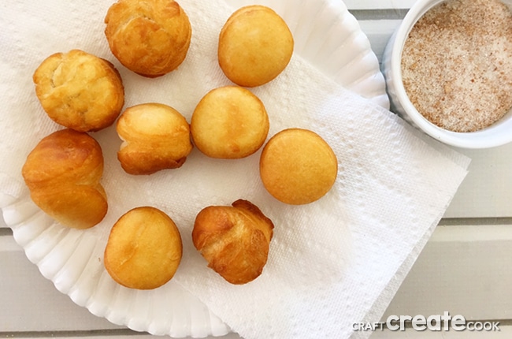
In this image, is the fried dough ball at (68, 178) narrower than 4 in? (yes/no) Yes
